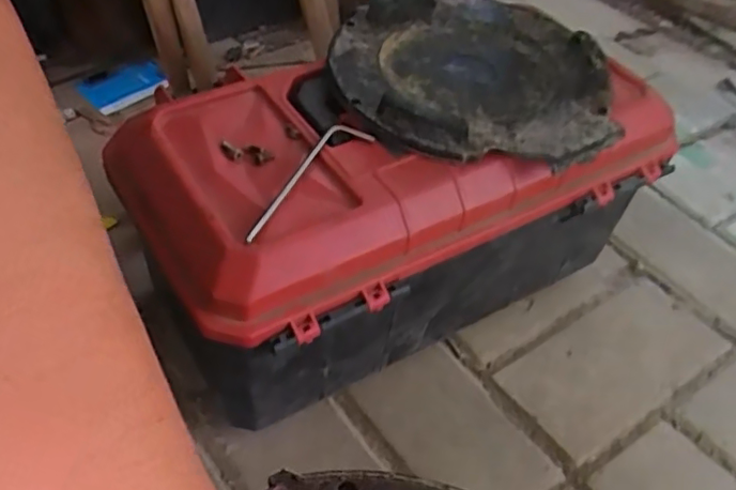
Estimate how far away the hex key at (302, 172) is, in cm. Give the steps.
Endpoints: (245, 241), (373, 136)
True size ≈ 9.5 cm
Apparent size = √((373 − 245)² + (241 − 136)²) = 166 px
Focal length ≈ 660 px
Depth = focal length × true size / apparent size = 660 × 9.5 / 166 = 37.8 cm
